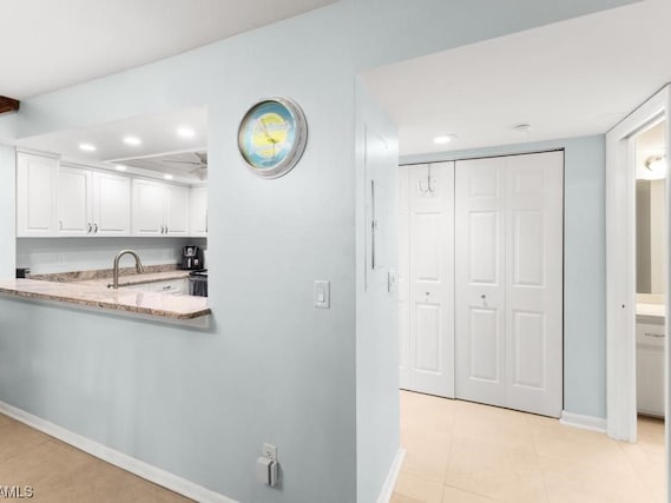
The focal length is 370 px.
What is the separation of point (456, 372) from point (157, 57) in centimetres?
321

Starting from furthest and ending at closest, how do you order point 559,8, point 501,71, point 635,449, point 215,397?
point 635,449, point 215,397, point 501,71, point 559,8

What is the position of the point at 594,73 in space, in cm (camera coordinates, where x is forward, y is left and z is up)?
(163, -115, 79)

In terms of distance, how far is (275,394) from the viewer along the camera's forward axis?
1.73 meters

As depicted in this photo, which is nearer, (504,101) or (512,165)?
(504,101)

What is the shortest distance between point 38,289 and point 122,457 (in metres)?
1.30

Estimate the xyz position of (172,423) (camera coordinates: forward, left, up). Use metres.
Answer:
(2.04, 0.91, -0.96)

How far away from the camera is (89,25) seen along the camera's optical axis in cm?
176

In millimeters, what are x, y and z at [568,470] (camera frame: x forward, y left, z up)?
(2242, -1423, -1337)

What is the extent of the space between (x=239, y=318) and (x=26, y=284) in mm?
2128

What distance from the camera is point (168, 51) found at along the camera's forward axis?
199 centimetres

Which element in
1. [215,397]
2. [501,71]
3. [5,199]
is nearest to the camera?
[501,71]

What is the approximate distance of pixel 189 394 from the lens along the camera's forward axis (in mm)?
1984

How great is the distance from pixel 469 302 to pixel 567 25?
2.26m

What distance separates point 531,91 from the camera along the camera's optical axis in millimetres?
1821

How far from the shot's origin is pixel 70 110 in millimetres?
2474

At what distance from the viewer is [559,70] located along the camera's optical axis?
5.23 ft

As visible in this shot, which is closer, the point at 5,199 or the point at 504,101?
the point at 504,101

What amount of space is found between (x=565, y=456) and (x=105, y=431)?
2953 millimetres

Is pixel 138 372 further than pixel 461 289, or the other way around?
pixel 461 289

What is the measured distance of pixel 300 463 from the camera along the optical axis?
66.0 inches

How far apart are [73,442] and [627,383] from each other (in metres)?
3.76

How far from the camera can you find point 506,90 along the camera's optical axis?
5.88 ft
